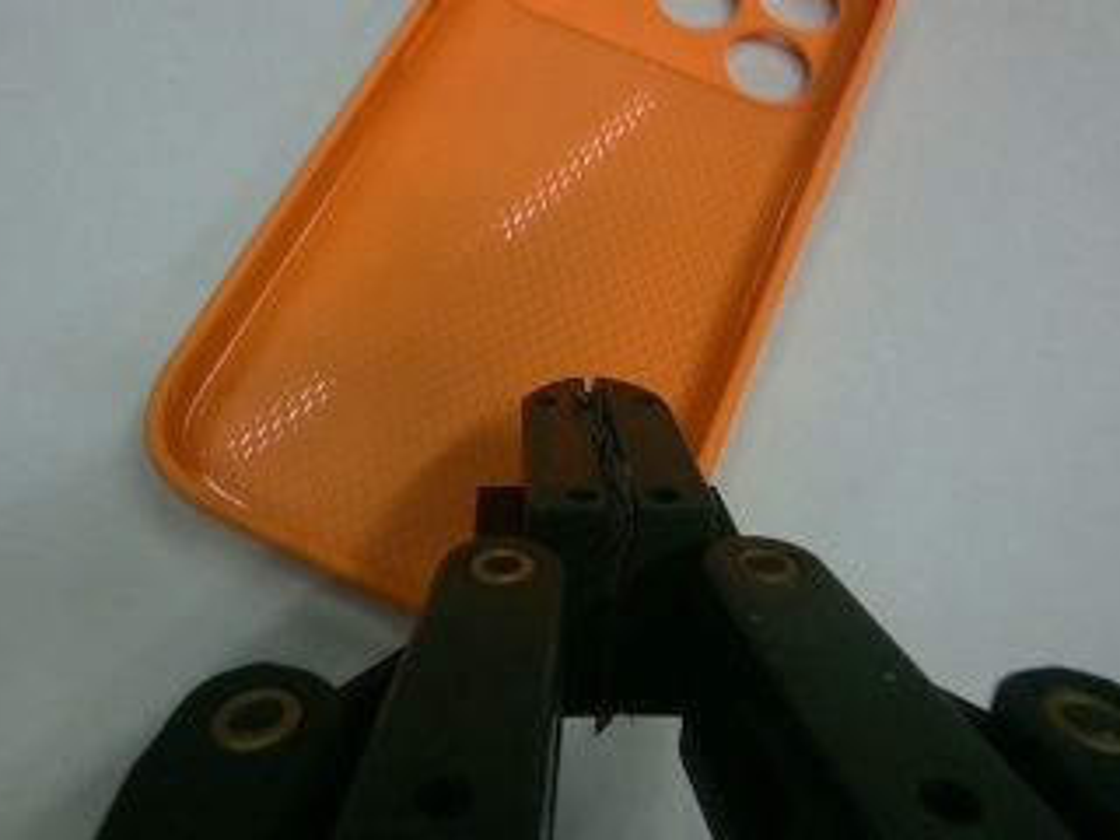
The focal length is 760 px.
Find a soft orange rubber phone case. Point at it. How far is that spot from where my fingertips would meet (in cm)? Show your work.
Where the fingertips would meet: pixel (582, 471), depth ≈ 11.4 cm
Soft orange rubber phone case: pixel (537, 222), depth ≈ 12.8 cm
Forward = object depth - fingertip depth = 12.8 - 11.4 = 1.4 cm
Right of the fingertips ≈ -0.6 cm
Down from the fingertips ≈ -4.1 cm
Total distance = √(forward² + right² + down²) = √(1.4² + (-0.6)² + (-4.1)²) = 4.4 cm
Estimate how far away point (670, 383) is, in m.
0.121
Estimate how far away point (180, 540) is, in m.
0.108
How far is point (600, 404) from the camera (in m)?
0.093
